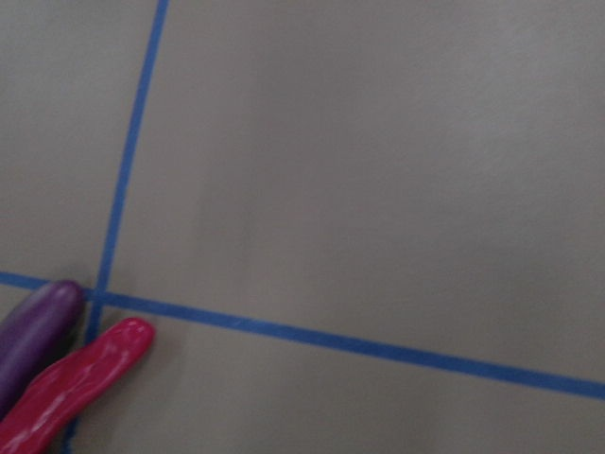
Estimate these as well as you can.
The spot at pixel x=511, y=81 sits 11.8 inches from the camera.
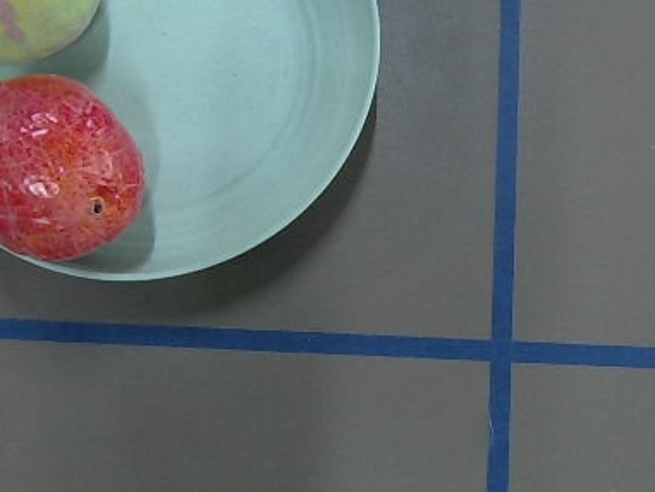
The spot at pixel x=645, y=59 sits 15.8 inches from the camera.
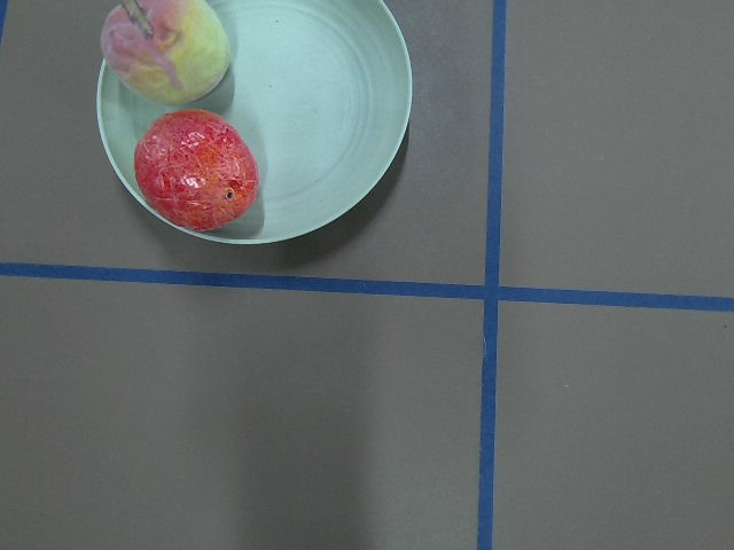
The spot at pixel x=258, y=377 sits 15.2 inches from the camera.
